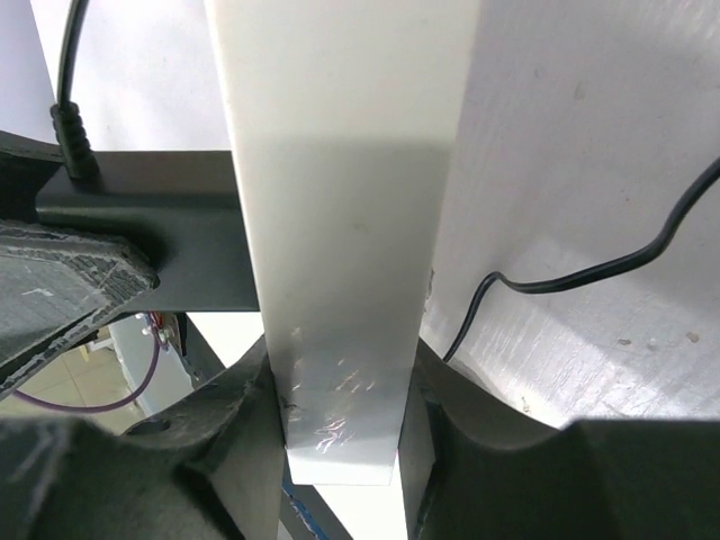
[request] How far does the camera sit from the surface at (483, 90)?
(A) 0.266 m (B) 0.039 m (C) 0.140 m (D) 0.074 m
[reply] C
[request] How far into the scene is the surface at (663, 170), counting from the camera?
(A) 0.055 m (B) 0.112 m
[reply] B
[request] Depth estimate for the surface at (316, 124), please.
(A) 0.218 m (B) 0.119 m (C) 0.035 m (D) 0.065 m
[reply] D
